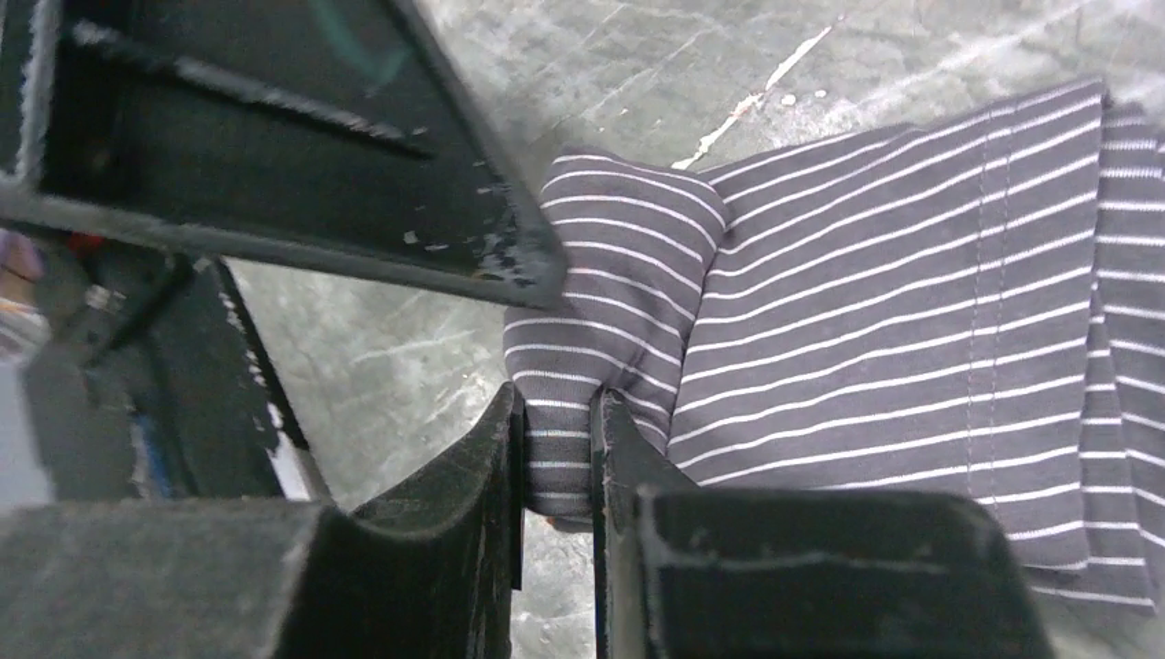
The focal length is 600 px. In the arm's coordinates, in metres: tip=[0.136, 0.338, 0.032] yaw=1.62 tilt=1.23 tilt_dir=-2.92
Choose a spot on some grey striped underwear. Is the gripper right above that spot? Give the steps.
Grey striped underwear: at (863, 309)
Spot straight below the gripper: (570, 401)
Error right in the image ≈ 0.069 m
Error up in the image ≈ 0.017 m
Image right, in the arm's axes = (cos(yaw), sin(yaw)) = (cos(1.62), sin(1.62)) = (-0.049, 0.999)
Image up, in the arm's axes = (-sin(yaw), cos(yaw)) = (-0.999, -0.049)
Move = error right × image right + error up × image up = 0.069 × (-0.049, 0.999) + 0.017 × (-0.999, -0.049) = (-0.020, 0.068) m
Target = tip + move = (0.136, 0.338) + (-0.020, 0.068) = (0.116, 0.406) m
Distance to move = √((-0.020)² + 0.068²) = 0.071 m
Lined up (within 0.02 m)? 0.071 ≥ 0.02, so no
